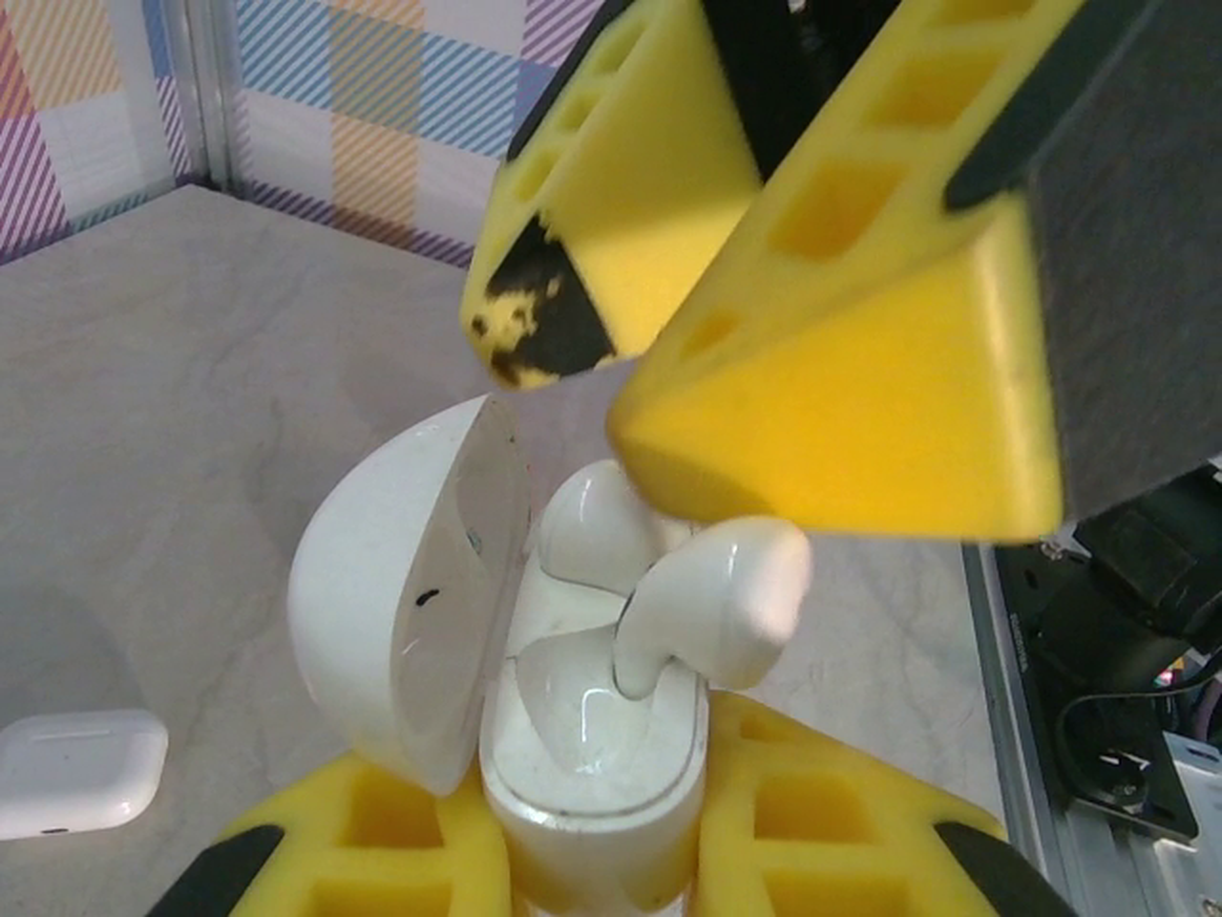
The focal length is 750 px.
Set the gripper width for the earbud near [715, 606]: how wide is it? Reply in plain English.
The earbud near [715, 606] has a width of 0.017 m.
For this image, determine the depth of the earbud near [715, 606]. Reply in plain English.
The camera is separated from the earbud near [715, 606] by 0.063 m.
What distance is there between the lid near [405, 574] and the charging case near [440, 644]? Reply in plain English.
The lid near [405, 574] and the charging case near [440, 644] are 0.009 m apart.
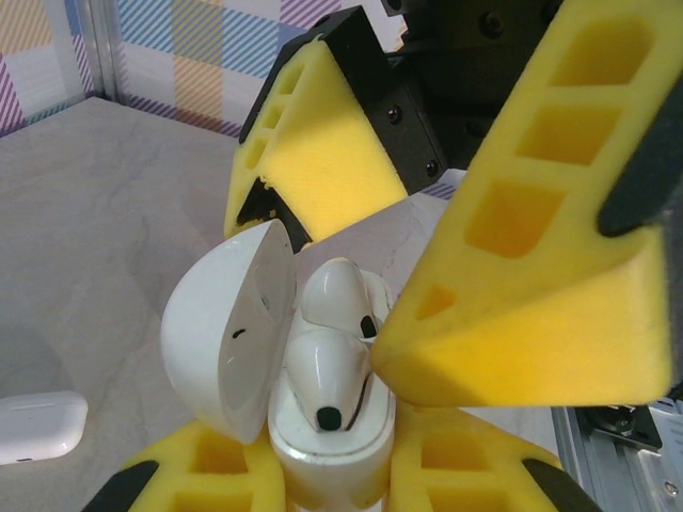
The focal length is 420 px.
Set the gripper width for the small white plastic earbud near [326, 360]: how wide is it? Reply in plain English.
The small white plastic earbud near [326, 360] has a width of 0.012 m.
For this image, determine the depth of the small white plastic earbud near [326, 360]. Reply in plain English.
The camera is separated from the small white plastic earbud near [326, 360] by 0.064 m.
What distance is there between the small white plastic earbud near [326, 360] and the charging case near [231, 315]? Reply in plain English.
The small white plastic earbud near [326, 360] and the charging case near [231, 315] are 0.016 m apart.
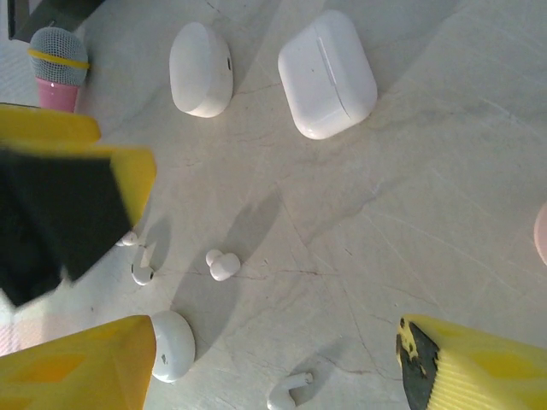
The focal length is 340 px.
Set the gripper width for the white charging case near [200, 60]: how wide is it? Reply in plain English.
The white charging case near [200, 60] has a width of 0.043 m.
For this image, determine the depth of the white charging case near [200, 60]. Reply in plain English.
The camera is separated from the white charging case near [200, 60] by 0.208 m.
What distance is there between the white charging case near [200, 60] and the pink toy microphone near [57, 55]? Reply in plain English.
The white charging case near [200, 60] and the pink toy microphone near [57, 55] are 0.198 m apart.
